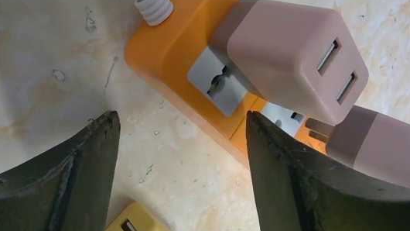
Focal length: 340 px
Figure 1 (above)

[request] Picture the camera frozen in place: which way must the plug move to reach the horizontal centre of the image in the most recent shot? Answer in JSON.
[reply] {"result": "left"}
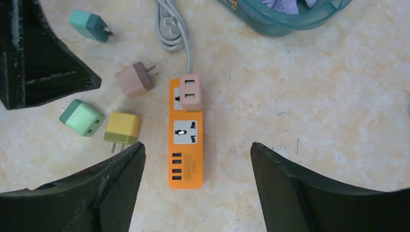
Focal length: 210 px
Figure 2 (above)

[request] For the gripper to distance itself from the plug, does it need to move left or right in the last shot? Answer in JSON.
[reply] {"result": "right"}
